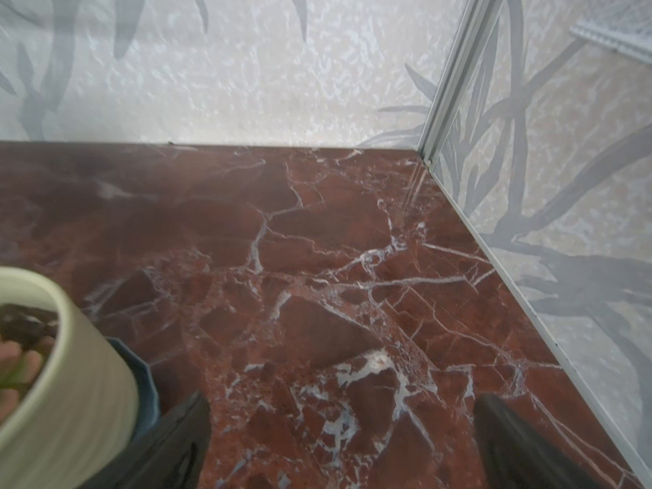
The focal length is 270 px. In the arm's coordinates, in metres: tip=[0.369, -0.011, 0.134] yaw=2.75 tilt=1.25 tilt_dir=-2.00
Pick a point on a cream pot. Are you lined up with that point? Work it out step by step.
Cream pot: at (56, 381)
Going straight down, the gripper lands at: (320, 468)
Offset right in the image ≈ -0.112 m
Offset up in the image ≈ 0.010 m
Image right, in the arm's axes = (cos(yaw), sin(yaw)) = (cos(2.75), sin(2.75)) = (-0.924, 0.382)
Image up, in the arm's axes = (-sin(yaw), cos(yaw)) = (-0.382, -0.924)
Move = offset right × image right + offset up × image up = -0.112 × (-0.924, 0.382) + 0.010 × (-0.382, -0.924) = (0.100, -0.052) m
New position = tip + move = (0.369, -0.011) + (0.100, -0.052) = (0.469, -0.063) m
Length of the move = √(0.100² + (-0.052)²) = 0.113 m
Lined up (within 0.02 m)? 0.113 ≥ 0.02, so no
